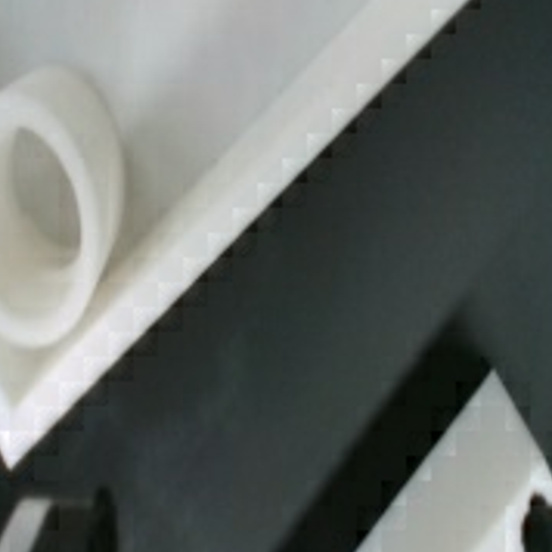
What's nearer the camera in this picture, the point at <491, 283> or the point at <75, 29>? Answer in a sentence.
I'd say the point at <75, 29>.
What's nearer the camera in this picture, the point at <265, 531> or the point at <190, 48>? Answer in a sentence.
I'd say the point at <190, 48>.
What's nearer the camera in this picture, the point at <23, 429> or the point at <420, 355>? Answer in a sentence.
I'd say the point at <23, 429>.
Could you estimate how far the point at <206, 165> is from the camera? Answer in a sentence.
The point at <206, 165> sits about 13.4 centimetres away.
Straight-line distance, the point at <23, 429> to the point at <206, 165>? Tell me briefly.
Around 5.8 centimetres, point to point.
